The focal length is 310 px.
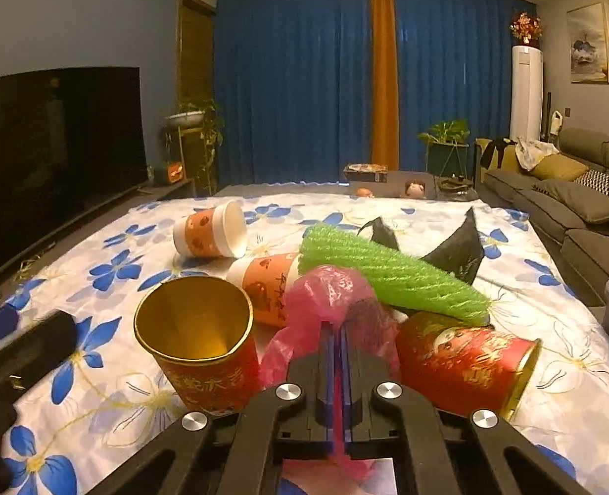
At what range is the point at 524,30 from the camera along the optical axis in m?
1.897

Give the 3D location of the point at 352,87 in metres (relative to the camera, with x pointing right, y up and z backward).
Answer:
(0.452, 1.627, -2.788)

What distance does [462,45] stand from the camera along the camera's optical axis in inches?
92.38

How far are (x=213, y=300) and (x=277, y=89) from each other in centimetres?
323.8

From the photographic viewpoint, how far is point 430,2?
2.215 metres

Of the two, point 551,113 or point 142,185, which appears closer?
point 142,185

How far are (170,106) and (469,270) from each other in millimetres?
2696

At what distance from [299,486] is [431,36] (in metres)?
3.458

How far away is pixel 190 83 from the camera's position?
99.75 inches

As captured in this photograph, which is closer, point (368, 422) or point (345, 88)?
point (368, 422)

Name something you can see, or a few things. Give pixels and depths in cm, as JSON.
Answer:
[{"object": "floral sheet", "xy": [140, 256], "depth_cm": 39.8}, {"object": "pink plastic bag", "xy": [333, 300], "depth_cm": 12.2}]

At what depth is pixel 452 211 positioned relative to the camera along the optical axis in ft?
1.604

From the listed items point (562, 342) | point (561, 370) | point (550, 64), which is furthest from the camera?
point (550, 64)

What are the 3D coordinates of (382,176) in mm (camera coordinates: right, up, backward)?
(435, 401, -1658)

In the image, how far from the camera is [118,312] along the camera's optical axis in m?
0.279

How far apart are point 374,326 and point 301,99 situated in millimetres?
3214

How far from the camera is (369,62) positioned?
8.672 ft

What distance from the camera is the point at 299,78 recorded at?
9.321 feet
